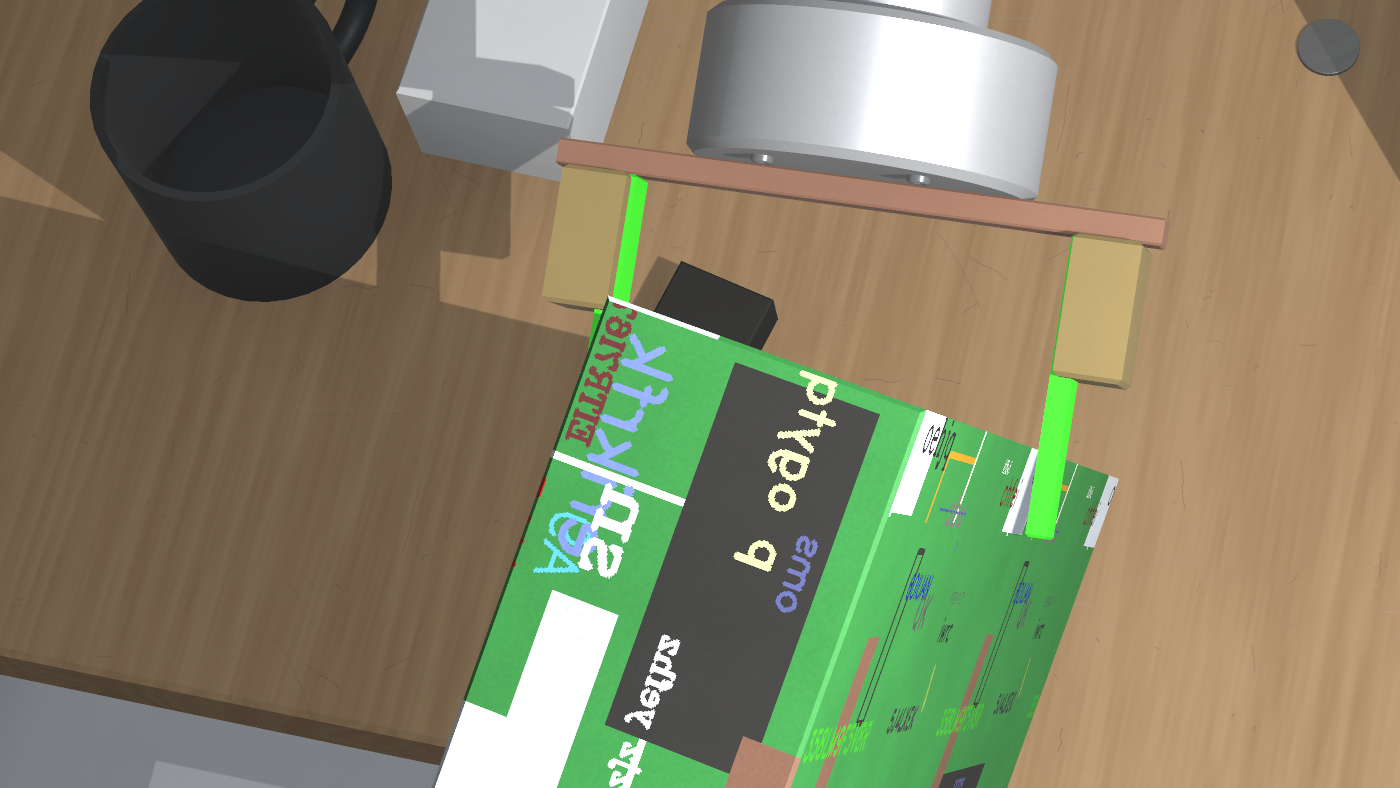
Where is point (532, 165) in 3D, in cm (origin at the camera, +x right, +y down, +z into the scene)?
(-5.4, -7.3, 107.1)

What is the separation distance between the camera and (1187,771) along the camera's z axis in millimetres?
983

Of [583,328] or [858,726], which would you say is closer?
[858,726]

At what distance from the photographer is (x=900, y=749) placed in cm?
67.2

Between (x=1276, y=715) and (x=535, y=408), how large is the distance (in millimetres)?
247

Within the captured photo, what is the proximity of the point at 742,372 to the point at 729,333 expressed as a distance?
1.484ft

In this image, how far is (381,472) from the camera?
1.048 metres

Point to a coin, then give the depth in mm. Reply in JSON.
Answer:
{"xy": [1328, 47], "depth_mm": 1062}

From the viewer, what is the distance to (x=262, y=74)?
109.0 cm

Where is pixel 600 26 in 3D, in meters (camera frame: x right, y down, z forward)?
(-0.031, -0.115, 1.047)

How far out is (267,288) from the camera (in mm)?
1064

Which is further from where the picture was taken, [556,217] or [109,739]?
[109,739]

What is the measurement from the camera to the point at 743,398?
58.0cm

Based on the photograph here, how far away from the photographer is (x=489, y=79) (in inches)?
41.11

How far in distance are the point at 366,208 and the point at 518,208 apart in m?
0.050

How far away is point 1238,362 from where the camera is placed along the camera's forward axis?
1028 millimetres

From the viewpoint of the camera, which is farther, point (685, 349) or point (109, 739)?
point (109, 739)

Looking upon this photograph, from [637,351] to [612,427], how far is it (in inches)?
0.55
